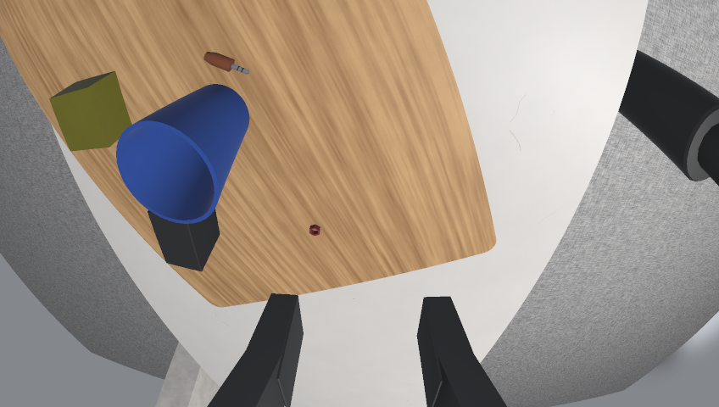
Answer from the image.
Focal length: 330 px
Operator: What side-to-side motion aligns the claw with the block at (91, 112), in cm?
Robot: 21.8 cm to the left
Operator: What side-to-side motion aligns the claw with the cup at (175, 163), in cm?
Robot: 13.9 cm to the left
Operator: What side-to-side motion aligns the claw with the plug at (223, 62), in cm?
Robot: 9.7 cm to the left
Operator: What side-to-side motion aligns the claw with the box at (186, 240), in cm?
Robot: 15.2 cm to the left
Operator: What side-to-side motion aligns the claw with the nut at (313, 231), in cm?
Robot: 4.7 cm to the left
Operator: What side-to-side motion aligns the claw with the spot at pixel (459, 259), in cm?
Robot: 10.1 cm to the right
